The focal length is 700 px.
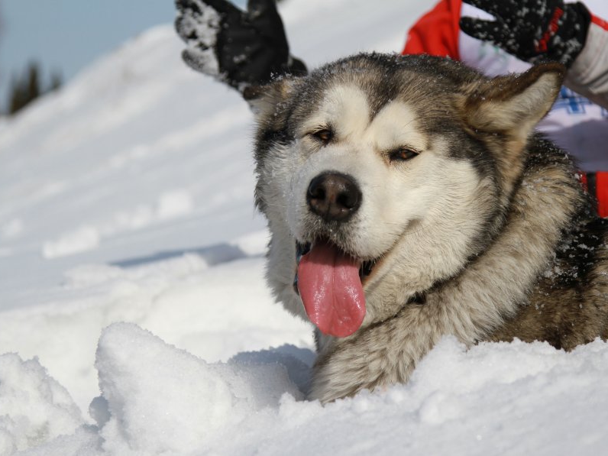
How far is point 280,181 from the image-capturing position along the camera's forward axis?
2.07 meters

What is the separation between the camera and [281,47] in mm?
3532

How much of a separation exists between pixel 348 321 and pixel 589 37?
4.48 ft

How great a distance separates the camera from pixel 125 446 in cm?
162

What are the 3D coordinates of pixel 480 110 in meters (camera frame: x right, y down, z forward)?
(0.49, -0.33, 1.94)

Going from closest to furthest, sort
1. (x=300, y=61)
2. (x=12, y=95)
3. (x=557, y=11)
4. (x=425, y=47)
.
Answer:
1. (x=557, y=11)
2. (x=425, y=47)
3. (x=300, y=61)
4. (x=12, y=95)

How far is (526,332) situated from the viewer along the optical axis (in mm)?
1807

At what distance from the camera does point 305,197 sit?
6.00 feet

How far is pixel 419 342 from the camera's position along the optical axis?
183 cm

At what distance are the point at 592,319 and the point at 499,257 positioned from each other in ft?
0.94

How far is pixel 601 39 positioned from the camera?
242 cm

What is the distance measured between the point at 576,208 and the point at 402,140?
0.53 meters

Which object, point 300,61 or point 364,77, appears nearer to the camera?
point 364,77

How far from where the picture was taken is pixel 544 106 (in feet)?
6.20

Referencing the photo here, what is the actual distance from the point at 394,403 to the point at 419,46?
2.10 meters

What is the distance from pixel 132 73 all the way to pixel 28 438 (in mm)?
15478

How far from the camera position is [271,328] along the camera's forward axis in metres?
3.10

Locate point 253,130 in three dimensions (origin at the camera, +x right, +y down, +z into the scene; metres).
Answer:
(-0.17, -0.33, 2.39)

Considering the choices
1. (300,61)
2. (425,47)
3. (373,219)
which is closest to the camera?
(373,219)

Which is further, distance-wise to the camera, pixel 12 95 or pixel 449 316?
pixel 12 95

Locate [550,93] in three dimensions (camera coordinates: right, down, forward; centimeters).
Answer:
(65, -36, 186)

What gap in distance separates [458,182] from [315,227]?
1.33ft

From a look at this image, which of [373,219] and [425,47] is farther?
[425,47]
